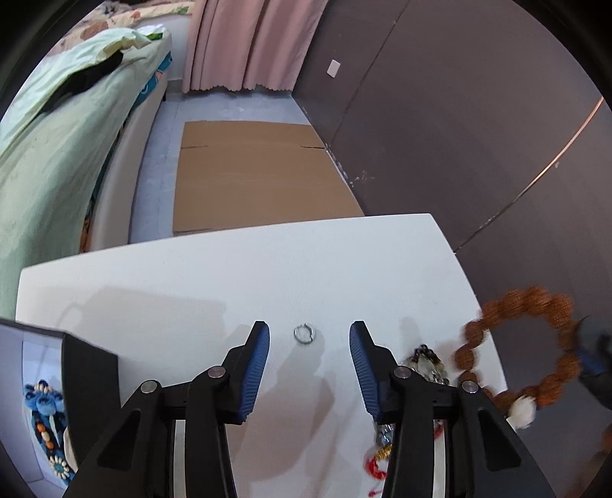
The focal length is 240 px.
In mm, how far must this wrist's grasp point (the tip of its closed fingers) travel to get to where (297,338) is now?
21

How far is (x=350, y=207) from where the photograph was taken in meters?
0.896

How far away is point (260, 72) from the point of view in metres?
1.040

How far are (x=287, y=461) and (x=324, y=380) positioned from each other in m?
0.060

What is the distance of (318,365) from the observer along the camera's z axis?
0.466 feet

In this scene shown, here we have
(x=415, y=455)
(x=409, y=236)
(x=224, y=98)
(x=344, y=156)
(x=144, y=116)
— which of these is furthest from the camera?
(x=224, y=98)

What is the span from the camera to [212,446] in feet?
0.146

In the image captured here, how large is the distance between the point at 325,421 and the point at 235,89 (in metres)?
1.558

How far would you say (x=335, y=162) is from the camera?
101.9 cm

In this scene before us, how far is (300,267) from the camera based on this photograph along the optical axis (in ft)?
0.566

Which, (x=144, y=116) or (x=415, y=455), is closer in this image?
(x=415, y=455)

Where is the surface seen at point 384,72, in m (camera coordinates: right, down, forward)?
(0.285, -0.717, 0.619)

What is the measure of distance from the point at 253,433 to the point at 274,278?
0.104 meters

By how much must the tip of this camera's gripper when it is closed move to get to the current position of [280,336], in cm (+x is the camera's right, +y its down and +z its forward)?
(-1.7, 1.0, 1.3)

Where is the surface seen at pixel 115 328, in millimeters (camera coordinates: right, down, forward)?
(-121, 39, 108)

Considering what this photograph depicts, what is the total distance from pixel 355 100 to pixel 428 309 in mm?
959

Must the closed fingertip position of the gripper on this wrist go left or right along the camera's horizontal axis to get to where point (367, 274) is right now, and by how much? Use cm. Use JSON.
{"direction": "right", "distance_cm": 4.9}

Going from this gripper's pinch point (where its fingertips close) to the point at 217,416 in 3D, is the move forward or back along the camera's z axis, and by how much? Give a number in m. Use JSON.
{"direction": "back", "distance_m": 0.073}

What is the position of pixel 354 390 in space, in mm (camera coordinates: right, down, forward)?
(31, 83, 140)

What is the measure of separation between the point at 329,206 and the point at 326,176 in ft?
0.575

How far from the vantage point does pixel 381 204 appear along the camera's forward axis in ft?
2.637

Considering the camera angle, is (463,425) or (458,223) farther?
(458,223)

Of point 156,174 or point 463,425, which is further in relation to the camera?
point 156,174

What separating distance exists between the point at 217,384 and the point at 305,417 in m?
0.079

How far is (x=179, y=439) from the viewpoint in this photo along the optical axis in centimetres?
9.4

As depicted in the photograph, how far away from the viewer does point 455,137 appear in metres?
0.481

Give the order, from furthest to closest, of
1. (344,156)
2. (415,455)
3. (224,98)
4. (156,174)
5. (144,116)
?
1. (224,98)
2. (344,156)
3. (156,174)
4. (144,116)
5. (415,455)
